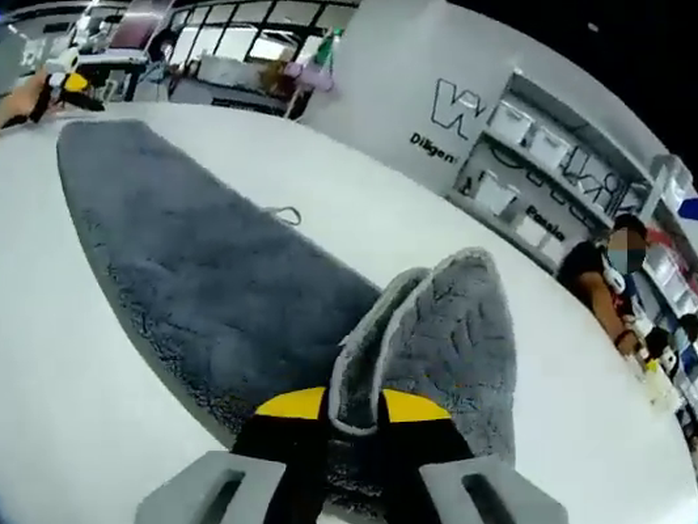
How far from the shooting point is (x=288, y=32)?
300.1 cm

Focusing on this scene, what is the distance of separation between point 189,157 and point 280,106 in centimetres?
255.2

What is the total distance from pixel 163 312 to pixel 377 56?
2945mm

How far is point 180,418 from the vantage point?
0.09 metres

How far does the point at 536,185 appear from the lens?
205.8cm

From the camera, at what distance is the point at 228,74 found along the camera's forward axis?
176.0 cm

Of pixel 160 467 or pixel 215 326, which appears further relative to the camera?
pixel 215 326

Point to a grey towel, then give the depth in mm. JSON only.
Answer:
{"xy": [201, 278], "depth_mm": 150}

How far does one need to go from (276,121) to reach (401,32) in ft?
7.26

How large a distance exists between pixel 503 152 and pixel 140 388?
2.72m

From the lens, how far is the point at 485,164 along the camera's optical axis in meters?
2.22

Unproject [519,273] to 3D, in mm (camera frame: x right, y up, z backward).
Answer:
(391, -25, -552)

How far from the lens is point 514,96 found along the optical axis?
6.020 ft

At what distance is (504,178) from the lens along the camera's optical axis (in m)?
2.19

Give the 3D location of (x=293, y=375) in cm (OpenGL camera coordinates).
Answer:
(-2.7, -5.6, -12.7)

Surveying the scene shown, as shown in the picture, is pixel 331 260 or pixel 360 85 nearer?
pixel 331 260

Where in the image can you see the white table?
[30,396]

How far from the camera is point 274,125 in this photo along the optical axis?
2.621 feet

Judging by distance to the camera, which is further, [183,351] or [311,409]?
[183,351]
